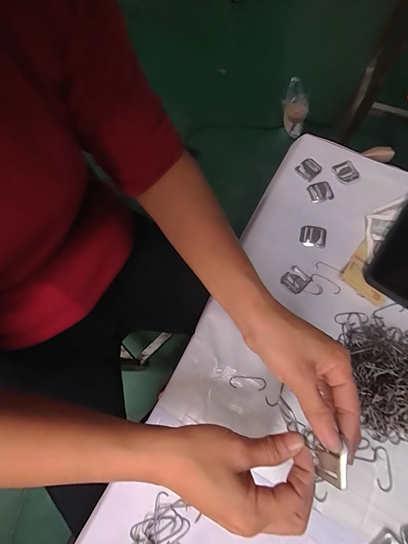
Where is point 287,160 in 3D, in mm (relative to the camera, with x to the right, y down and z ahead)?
(125, -166, 419)

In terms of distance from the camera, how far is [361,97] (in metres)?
1.05

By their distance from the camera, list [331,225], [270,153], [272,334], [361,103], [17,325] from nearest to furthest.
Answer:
[272,334]
[17,325]
[331,225]
[361,103]
[270,153]

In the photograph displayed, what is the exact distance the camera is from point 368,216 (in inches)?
15.07

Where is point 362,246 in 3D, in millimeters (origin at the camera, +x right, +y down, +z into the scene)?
(214, -35, 377)

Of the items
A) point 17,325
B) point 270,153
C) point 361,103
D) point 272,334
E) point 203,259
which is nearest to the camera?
point 272,334

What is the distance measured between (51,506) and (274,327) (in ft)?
4.51

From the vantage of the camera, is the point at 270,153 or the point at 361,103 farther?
the point at 270,153

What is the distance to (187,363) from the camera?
345 mm

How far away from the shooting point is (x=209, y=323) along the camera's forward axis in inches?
14.01

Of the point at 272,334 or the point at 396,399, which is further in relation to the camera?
the point at 396,399

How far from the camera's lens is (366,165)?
1.351 feet

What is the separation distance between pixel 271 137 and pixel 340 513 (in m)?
1.52

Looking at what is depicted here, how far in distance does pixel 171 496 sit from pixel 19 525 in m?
1.19

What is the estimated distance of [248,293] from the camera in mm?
233

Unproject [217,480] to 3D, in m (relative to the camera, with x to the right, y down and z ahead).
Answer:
(0.009, 0.139, 0.187)

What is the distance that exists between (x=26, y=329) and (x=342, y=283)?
15.58 inches

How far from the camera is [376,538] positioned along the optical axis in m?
0.29

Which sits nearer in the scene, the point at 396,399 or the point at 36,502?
the point at 396,399

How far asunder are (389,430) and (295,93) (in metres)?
1.38

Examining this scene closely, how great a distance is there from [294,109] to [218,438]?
4.738 feet

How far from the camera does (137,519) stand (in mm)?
301

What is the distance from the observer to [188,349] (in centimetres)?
35.1
